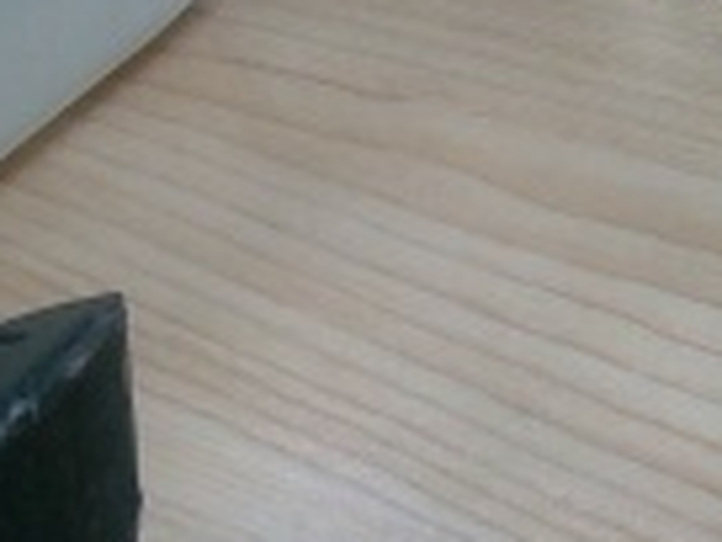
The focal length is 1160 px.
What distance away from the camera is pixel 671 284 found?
0.584 feet

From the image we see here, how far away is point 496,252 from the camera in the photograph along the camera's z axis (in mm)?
188

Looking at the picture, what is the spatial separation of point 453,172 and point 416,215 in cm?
1.4

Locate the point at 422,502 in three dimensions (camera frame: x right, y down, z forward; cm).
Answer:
(0.8, 3.1, 15.2)

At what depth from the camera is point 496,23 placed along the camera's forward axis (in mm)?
244

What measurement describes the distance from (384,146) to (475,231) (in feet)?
0.100

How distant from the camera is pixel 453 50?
0.237m

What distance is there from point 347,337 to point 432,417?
2.1cm

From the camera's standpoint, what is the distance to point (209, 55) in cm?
24.5

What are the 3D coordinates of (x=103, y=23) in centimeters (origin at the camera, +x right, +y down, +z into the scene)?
(-4.8, -4.7, 22.7)

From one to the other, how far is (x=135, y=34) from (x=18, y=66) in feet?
0.103

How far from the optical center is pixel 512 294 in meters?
0.181

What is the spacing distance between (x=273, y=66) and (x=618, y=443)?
118mm

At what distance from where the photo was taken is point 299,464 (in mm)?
159

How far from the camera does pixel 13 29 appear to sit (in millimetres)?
207

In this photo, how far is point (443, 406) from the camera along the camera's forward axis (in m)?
0.164

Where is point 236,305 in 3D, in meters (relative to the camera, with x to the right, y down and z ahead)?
(-0.019, 0.006, 0.185)
